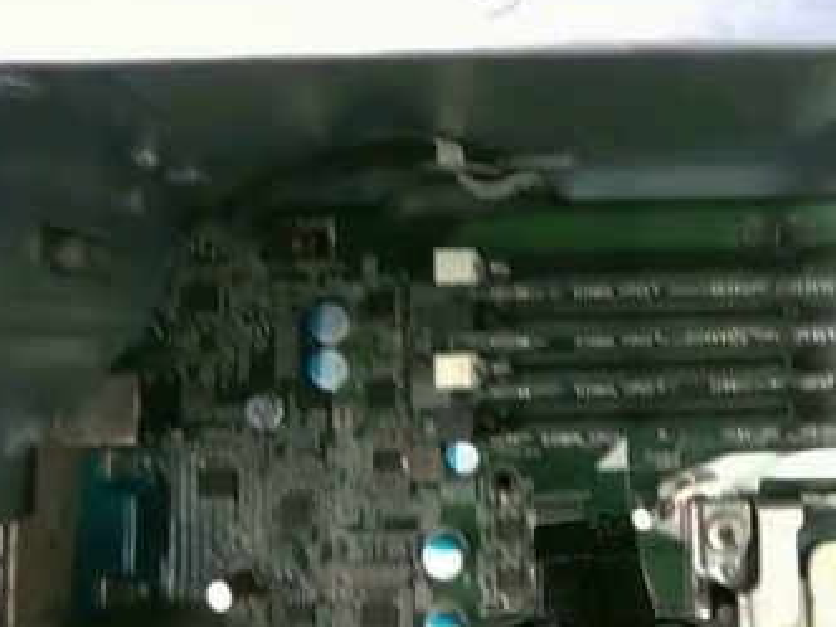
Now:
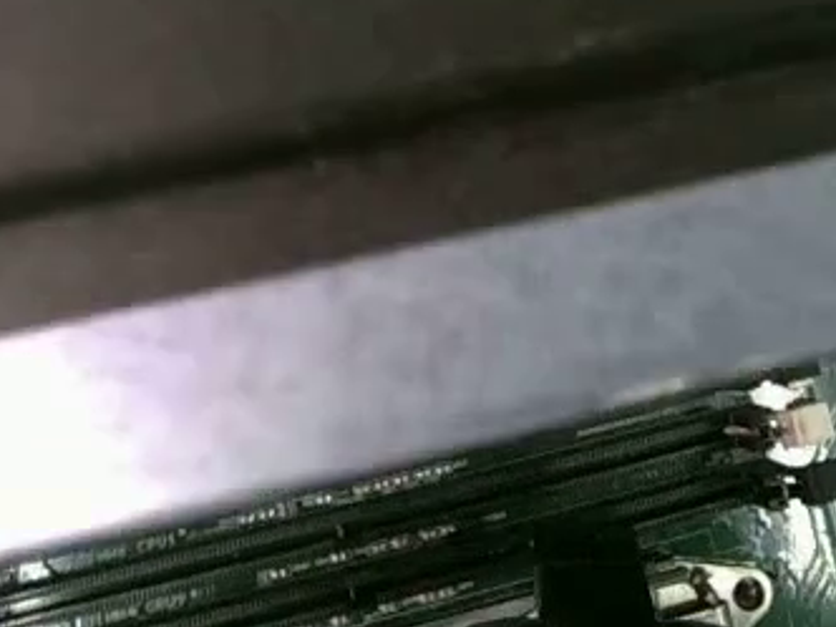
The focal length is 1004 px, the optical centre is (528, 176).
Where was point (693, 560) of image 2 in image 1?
out of view
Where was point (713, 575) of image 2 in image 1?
out of view
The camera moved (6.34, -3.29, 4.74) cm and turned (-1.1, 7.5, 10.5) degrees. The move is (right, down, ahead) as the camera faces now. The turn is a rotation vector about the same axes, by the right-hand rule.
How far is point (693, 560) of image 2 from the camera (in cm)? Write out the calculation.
Match in image 1: out of view, so can't triangulate
Depth ≈ 17.7 cm
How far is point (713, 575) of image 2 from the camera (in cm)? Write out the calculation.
Match in image 1: out of view, so can't triangulate
Depth ≈ 17.7 cm
